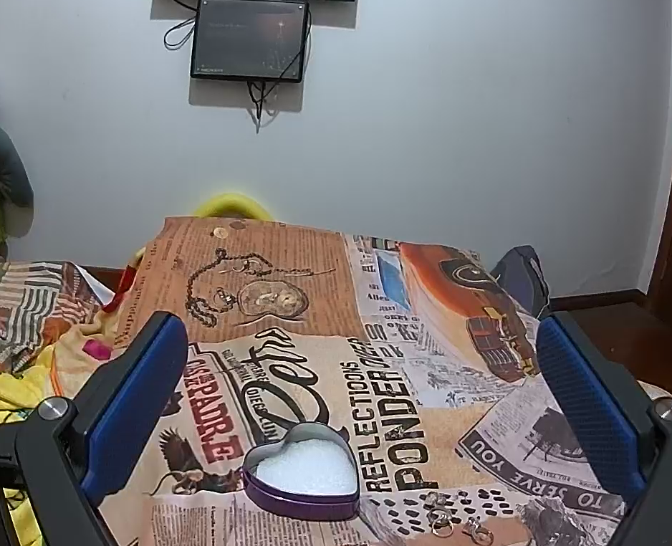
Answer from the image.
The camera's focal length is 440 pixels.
Question: I'm wondering how far point (402, 485) is from point (135, 110). Use meters. Reply in plain English.
Answer: Measured in 3D, the distance from point (135, 110) to point (402, 485) is 1.53 m.

Question: What is the distance between the camera and point (296, 140) (meters)? Reply in plain English.
Answer: The z-distance from the camera to point (296, 140) is 1.55 m.

Question: Where along the depth axis is point (666, 132), counting from the camera (meters)? Reply in plain English.
Answer: In this image, the depth of point (666, 132) is roughly 1.75 m.

